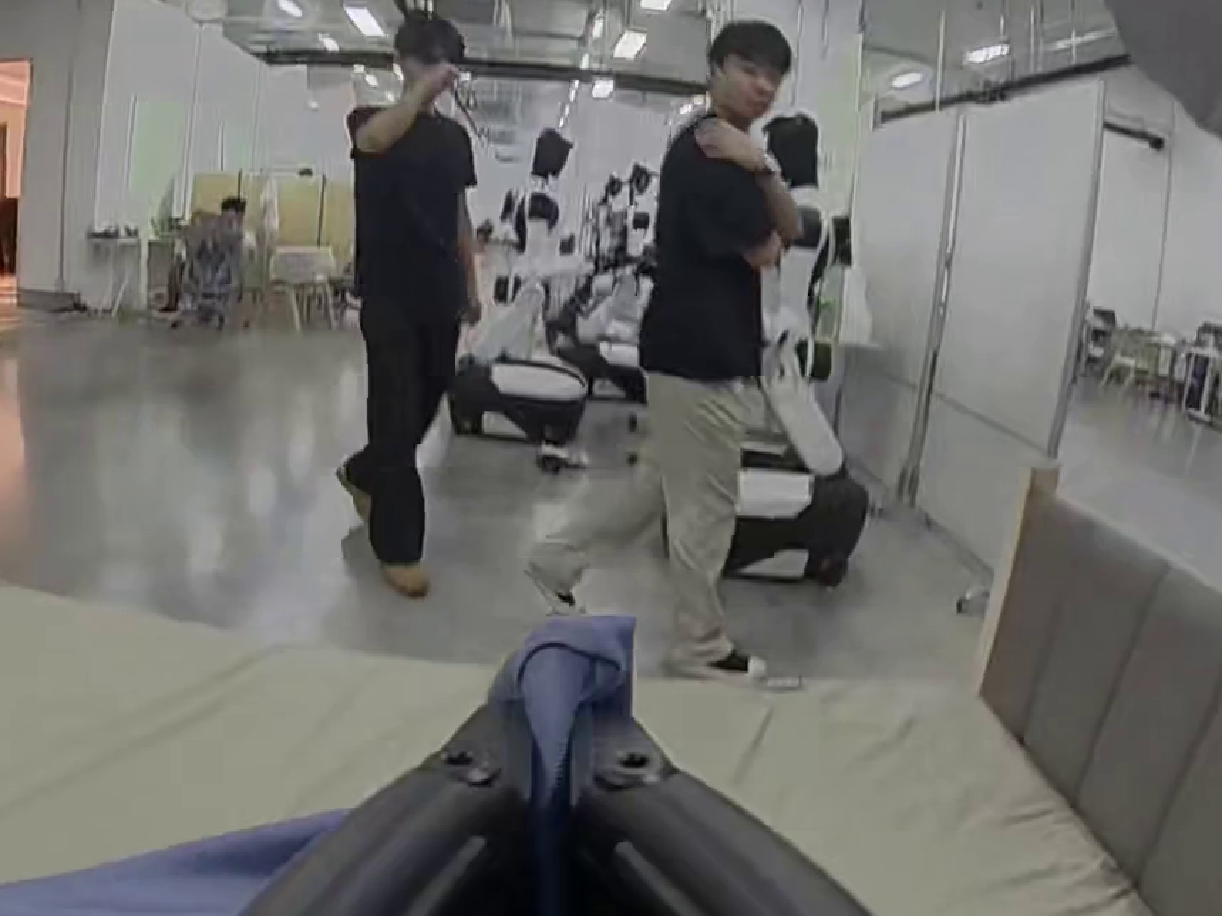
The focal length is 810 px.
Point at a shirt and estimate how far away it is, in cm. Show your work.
Position in the image: (703, 326)
Edge pixels: (696, 379), (722, 160)
Size in the image = √((722 − 696)² + (379 − 160)²) = 221 px
Actual size ≈ 53.1 cm
Depth = focal length × actual size ÷ size in the image = 810 × 53.1 ÷ 221 = 194.6 cm
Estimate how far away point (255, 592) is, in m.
2.30
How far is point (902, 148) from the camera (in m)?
3.72
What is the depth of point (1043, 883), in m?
0.69
